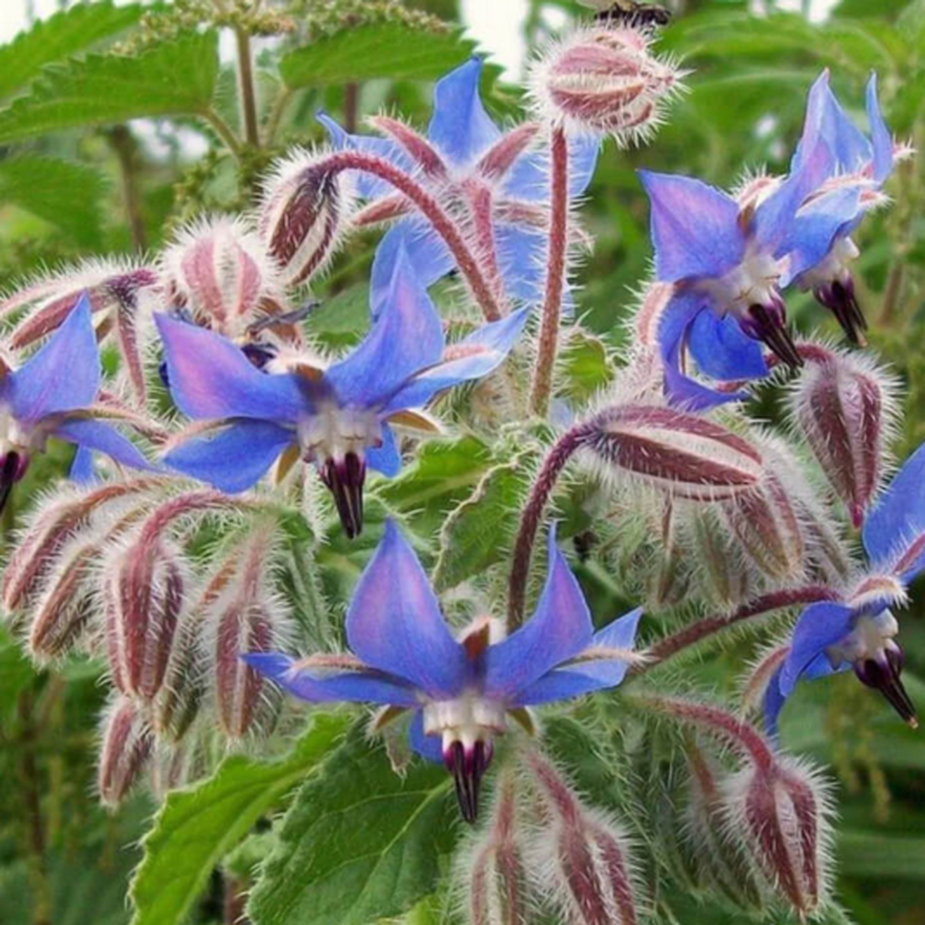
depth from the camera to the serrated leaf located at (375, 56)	251 mm
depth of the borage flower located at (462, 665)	176 mm
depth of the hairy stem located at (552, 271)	196 mm
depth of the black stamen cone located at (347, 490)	175 mm
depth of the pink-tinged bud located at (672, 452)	179 mm
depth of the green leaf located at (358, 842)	189 mm
